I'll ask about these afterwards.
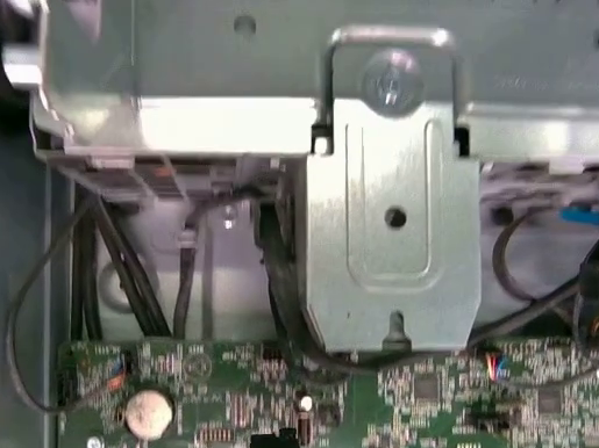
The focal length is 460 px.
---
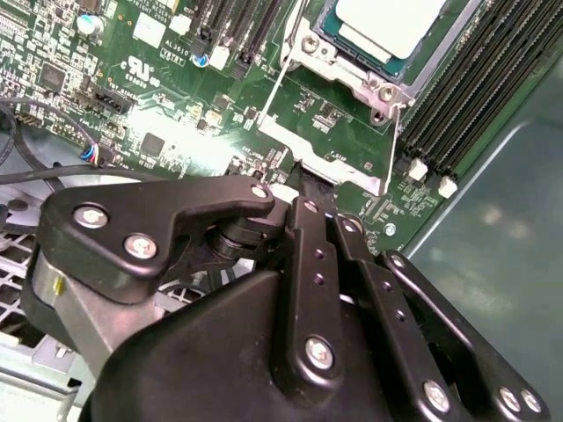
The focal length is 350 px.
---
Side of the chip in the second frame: left.
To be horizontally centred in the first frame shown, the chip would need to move left.
